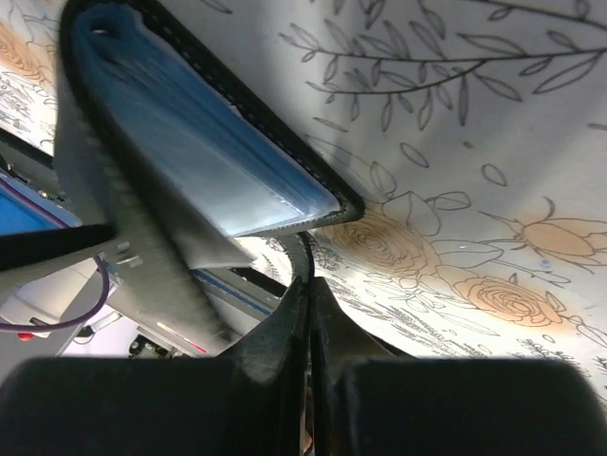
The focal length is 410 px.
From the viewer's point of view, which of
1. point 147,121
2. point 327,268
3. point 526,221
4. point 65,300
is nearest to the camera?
point 526,221

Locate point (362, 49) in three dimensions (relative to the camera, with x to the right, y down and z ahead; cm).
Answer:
(1.0, -2.9, 6.7)

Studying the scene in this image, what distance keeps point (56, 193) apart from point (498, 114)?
1.209 ft

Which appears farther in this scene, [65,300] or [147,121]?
[65,300]

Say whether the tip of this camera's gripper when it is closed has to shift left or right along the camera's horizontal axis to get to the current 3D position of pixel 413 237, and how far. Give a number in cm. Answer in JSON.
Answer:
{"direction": "right", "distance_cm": 2.7}

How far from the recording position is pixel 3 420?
0.103 ft

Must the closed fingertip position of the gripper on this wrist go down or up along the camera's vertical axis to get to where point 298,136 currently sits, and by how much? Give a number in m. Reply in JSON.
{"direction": "up", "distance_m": 0.042}

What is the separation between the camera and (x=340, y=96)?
0.08 meters

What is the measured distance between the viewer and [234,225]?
0.13m

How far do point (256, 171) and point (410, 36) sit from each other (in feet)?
0.18

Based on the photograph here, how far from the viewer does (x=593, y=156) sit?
61 millimetres

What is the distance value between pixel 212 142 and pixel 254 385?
72mm

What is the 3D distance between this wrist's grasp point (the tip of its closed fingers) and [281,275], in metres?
0.07

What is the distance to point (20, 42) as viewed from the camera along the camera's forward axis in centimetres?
13.4

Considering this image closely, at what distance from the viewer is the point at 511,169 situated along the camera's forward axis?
0.07 m

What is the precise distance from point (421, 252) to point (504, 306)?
0.097 ft

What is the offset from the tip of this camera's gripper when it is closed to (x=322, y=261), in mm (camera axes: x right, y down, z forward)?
(5, -7, 14)

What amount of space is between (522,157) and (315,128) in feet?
0.14

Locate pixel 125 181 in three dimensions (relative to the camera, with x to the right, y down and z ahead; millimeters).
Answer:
(-49, -13, 113)

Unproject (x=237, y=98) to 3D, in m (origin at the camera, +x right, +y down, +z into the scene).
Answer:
(-0.015, -0.029, 0.092)

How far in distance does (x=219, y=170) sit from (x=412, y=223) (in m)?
0.05

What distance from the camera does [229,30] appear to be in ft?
0.26

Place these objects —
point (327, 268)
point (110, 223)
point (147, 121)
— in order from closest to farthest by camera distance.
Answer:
1. point (147, 121)
2. point (110, 223)
3. point (327, 268)

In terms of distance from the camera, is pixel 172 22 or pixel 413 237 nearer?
pixel 172 22

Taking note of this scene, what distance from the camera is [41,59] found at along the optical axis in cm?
13.8

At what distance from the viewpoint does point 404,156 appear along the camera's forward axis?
0.275 ft
